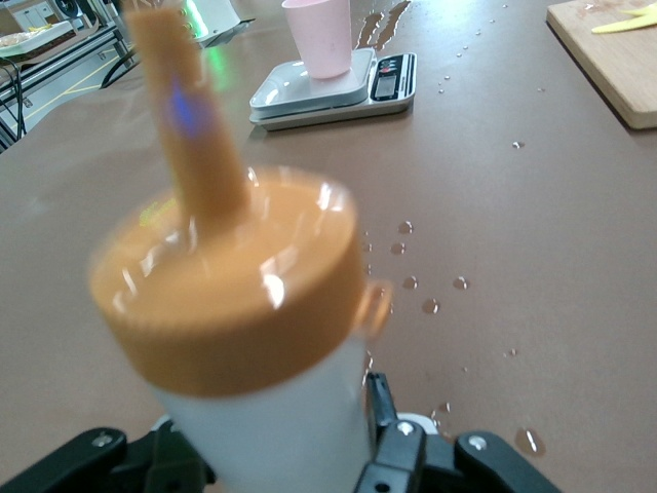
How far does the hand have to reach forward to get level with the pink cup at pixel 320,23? The pink cup at pixel 320,23 lies ahead of the gripper tips, along the gripper axis, by 30.0cm.
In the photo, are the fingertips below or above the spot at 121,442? The fingertips appear above the spot at 121,442 in the photo.
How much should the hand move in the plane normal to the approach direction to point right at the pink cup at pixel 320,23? Aligning the claw with the pink cup at pixel 320,23 in the end effector's frame takes 0.2cm right and 27.2cm up.
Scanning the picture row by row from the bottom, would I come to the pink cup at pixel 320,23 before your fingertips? No.
